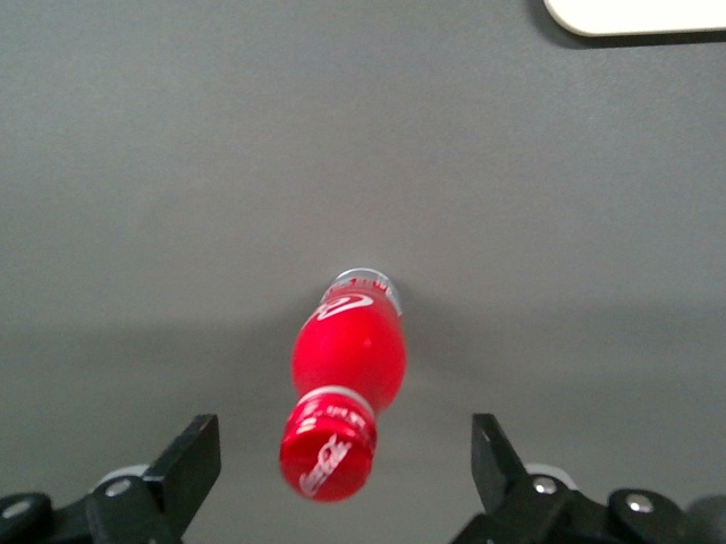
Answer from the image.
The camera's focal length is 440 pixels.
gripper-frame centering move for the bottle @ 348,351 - Right: 0.002 m, up: 0.021 m.
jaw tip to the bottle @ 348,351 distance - 0.026 m.
